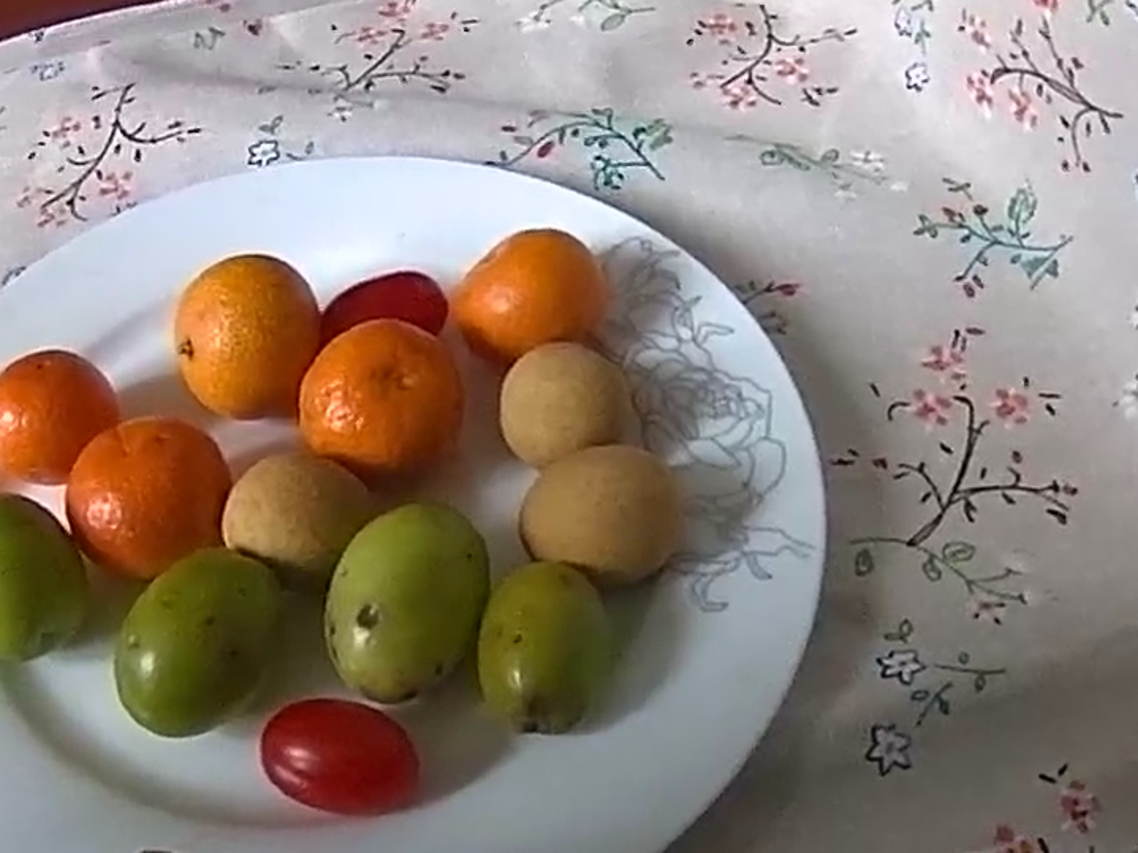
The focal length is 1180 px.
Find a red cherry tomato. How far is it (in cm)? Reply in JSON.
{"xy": [325, 752], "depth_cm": 19.4}
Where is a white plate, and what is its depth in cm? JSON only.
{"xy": [18, 773], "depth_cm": 19.9}
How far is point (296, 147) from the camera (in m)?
0.30
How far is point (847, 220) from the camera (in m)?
0.29
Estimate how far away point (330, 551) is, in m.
0.21
